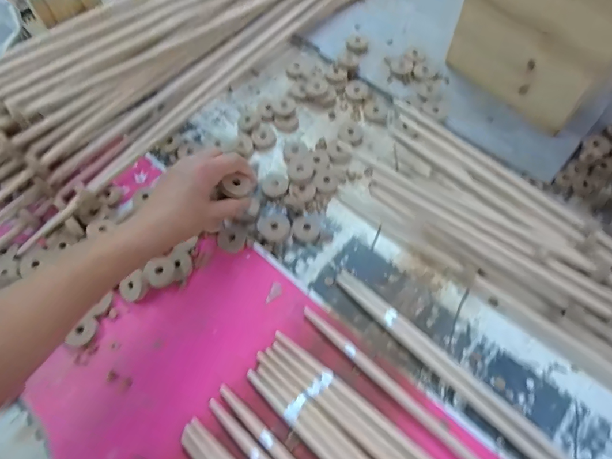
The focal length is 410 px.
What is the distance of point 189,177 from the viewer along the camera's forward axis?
1.343 feet

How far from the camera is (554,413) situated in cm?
40.2

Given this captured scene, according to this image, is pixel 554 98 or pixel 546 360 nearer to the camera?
pixel 546 360

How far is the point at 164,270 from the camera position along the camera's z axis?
0.470 meters

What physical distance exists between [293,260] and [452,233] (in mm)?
198

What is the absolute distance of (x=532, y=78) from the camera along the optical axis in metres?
0.534

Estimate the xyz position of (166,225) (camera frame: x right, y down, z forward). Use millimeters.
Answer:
(-134, -4, 390)

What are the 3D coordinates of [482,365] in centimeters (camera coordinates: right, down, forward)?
(18.4, 14.3, 42.7)

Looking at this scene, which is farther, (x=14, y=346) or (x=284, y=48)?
(x=284, y=48)

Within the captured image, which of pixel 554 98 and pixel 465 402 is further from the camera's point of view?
pixel 554 98

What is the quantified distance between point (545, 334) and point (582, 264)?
83mm

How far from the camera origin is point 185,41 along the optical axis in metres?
0.612

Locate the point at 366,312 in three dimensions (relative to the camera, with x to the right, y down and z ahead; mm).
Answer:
(68, 93, 457)

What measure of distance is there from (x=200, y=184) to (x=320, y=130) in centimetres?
24.4

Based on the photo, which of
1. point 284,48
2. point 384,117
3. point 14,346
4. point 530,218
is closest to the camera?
point 14,346

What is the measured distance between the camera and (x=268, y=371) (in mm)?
422

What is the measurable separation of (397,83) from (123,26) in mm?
404

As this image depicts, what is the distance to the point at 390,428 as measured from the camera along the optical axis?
0.405 m

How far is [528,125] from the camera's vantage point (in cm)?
57.1

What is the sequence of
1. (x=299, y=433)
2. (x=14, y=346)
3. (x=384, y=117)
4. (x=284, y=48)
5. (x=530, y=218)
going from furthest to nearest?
(x=284, y=48), (x=384, y=117), (x=530, y=218), (x=299, y=433), (x=14, y=346)

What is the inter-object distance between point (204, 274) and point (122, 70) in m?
0.320

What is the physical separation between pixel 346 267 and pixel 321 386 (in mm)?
139

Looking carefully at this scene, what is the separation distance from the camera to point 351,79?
62.0 cm
